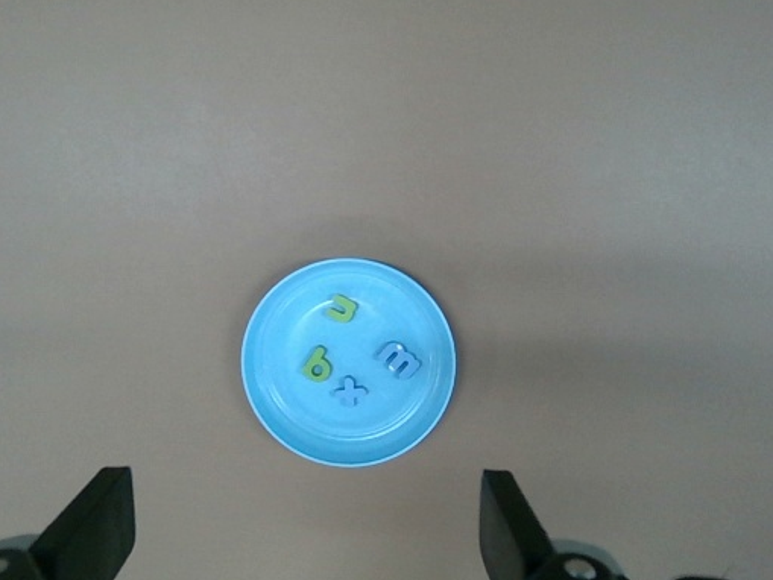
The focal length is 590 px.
What's the spacing between the jaw tips and the blue plate at (384,419)?
[A] 98 mm
[B] 418 mm
[C] 202 mm
=> [B]
